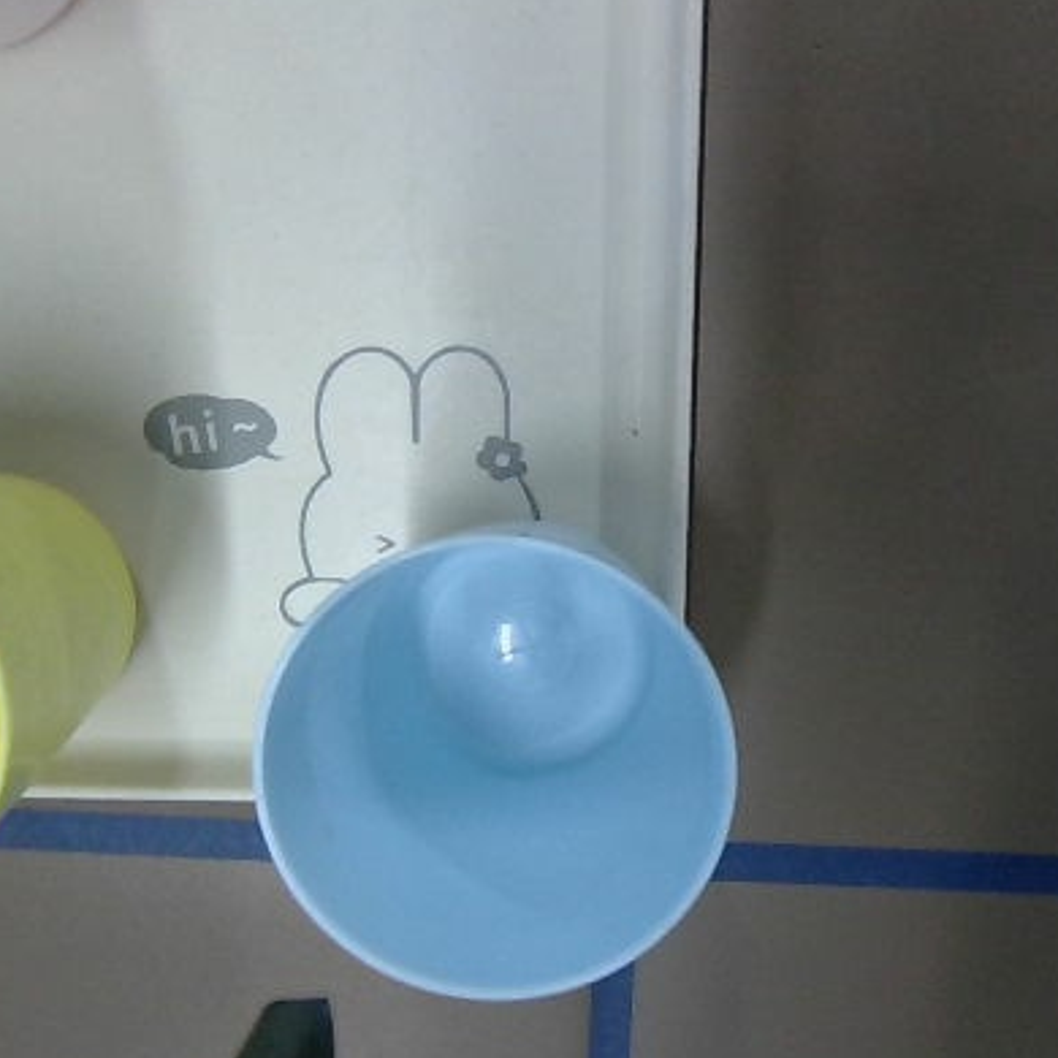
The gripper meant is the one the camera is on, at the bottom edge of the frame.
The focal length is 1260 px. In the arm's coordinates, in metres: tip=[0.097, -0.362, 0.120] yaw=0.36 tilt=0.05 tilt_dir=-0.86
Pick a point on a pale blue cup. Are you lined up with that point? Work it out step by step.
Pale blue cup: at (497, 739)
Where the gripper would land: (702, 886)
Offset right in the picture: about -0.041 m
Offset up in the picture: about 0.003 m
Picture right, in the arm's axes = (cos(yaw), sin(yaw)) = (cos(0.36), sin(0.36)) = (0.936, 0.352)
Picture up, in the arm's axes = (-sin(yaw), cos(yaw)) = (-0.352, 0.936)
Move = offset right * picture right + offset up * picture up = -0.041 * (0.936, 0.352) + 0.003 * (-0.352, 0.936) = (-0.039, -0.012) m
Target = tip + move = (0.097, -0.362) + (-0.039, -0.012) = (0.058, -0.374) m
Length of the move = sqrt((-0.039)^2 + (-0.012)^2) = 0.041 m
Lined up (within 0.02 m)? 0.041 >= 0.02, so no
